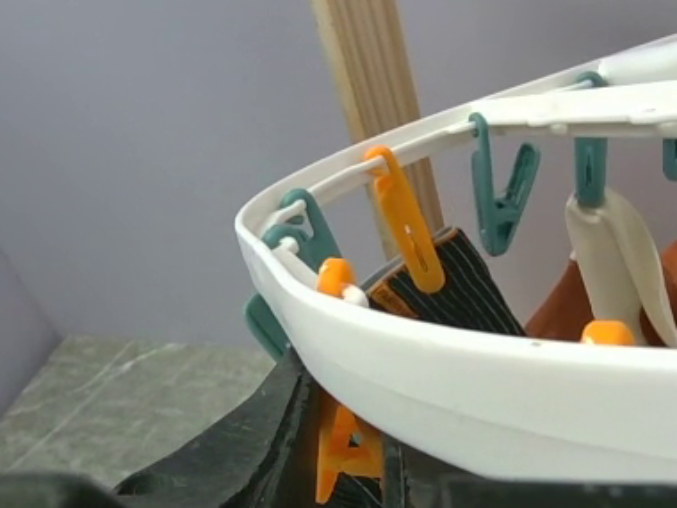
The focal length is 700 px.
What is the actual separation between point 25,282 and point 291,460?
0.945 metres

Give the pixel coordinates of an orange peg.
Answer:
[342, 455]

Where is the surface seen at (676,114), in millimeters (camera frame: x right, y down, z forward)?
(95, -39, 191)

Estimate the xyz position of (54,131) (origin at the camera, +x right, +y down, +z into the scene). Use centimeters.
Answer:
(-28.7, -12.4, 72.4)

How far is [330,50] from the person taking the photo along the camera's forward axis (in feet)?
1.260

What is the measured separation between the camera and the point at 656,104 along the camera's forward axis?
200 mm

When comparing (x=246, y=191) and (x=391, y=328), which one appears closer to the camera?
(x=391, y=328)

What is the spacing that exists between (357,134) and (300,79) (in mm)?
185

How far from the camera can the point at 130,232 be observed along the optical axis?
0.791 m

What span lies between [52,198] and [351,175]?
2.047 ft

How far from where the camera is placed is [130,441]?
2.589ft

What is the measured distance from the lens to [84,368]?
91.2 centimetres

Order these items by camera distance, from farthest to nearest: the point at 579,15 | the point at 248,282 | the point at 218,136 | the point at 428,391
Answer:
the point at 248,282, the point at 218,136, the point at 579,15, the point at 428,391

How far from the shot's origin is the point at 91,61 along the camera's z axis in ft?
2.115

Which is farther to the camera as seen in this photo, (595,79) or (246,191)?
(246,191)

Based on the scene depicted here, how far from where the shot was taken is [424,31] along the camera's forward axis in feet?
1.629

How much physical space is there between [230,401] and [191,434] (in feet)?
0.178

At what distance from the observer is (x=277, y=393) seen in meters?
0.110
